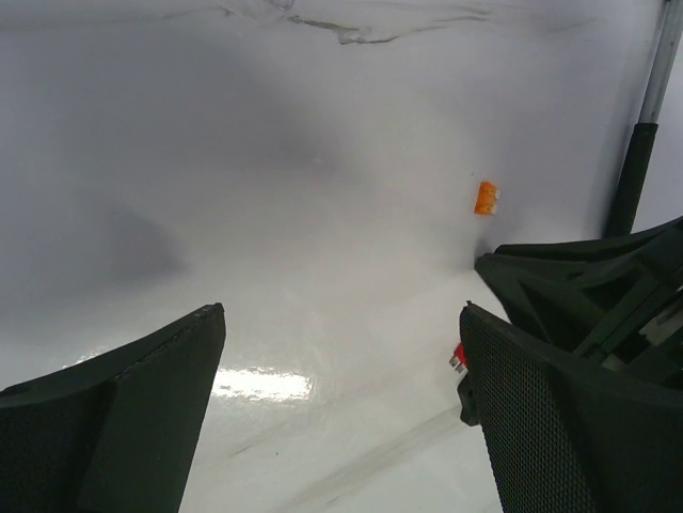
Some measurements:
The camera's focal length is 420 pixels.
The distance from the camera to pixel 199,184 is 16.1 centimetres.
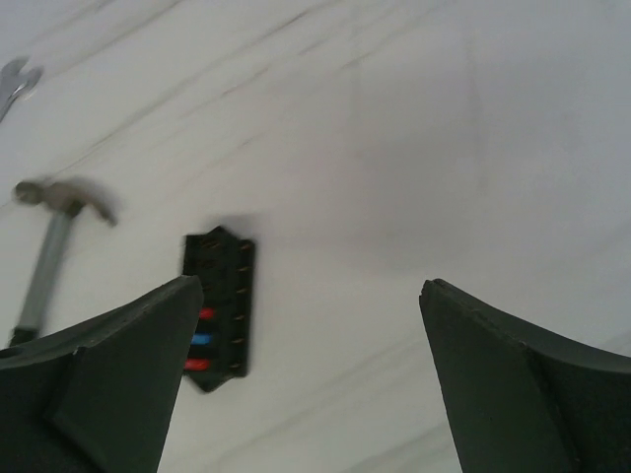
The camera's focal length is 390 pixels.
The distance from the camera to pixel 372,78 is 31.0 centimetres.
